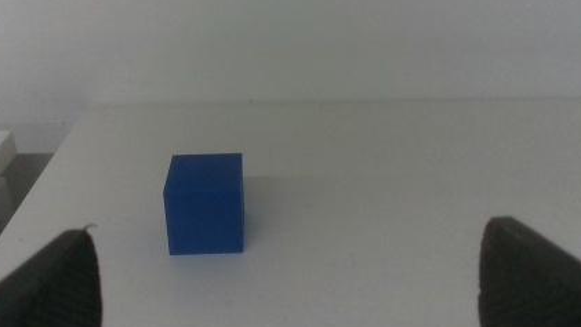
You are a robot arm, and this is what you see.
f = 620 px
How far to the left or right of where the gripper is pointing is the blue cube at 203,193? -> Left 1.8 in.
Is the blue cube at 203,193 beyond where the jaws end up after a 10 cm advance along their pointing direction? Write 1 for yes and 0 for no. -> 1
